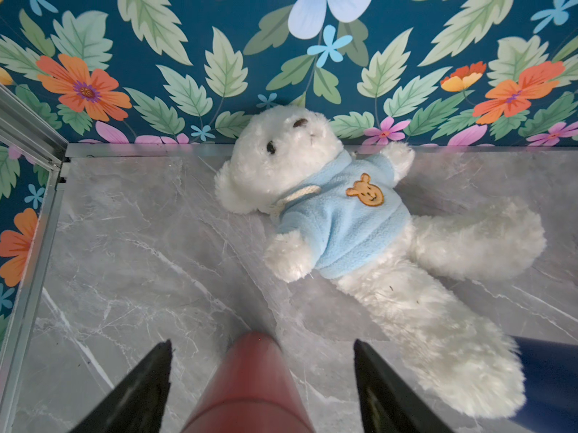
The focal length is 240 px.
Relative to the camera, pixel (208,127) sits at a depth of 13 in.
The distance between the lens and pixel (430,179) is 14 in.
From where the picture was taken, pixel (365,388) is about 3 in away.
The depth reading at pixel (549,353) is 7 in.
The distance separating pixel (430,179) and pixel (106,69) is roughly 16 in.
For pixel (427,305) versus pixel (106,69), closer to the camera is pixel (427,305).
